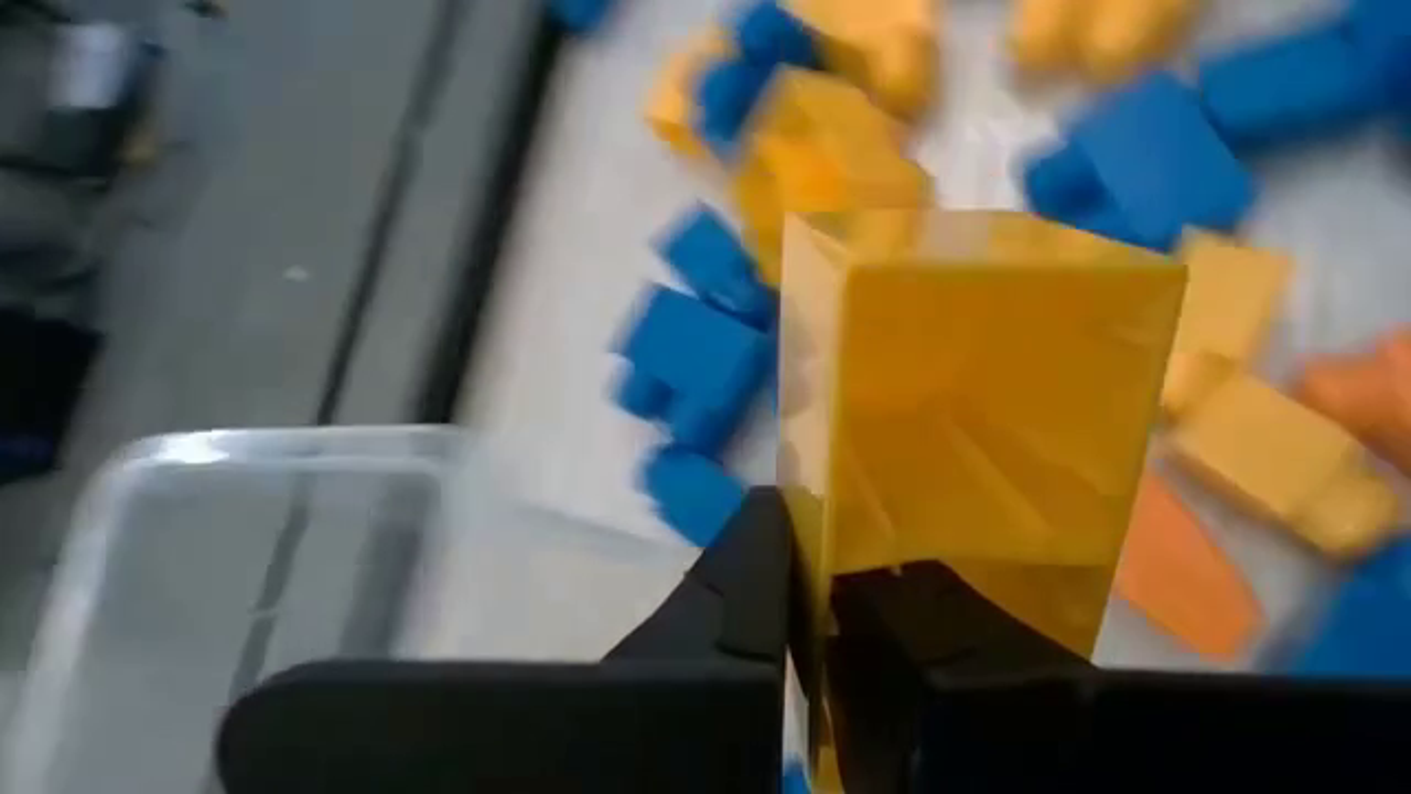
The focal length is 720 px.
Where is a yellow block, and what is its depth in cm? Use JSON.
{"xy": [1257, 444], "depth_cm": 21.6}
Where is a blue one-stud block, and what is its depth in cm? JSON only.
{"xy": [693, 488], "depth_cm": 29.0}
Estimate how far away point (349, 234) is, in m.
1.850
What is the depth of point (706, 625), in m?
0.065
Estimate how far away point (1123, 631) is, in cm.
24.6
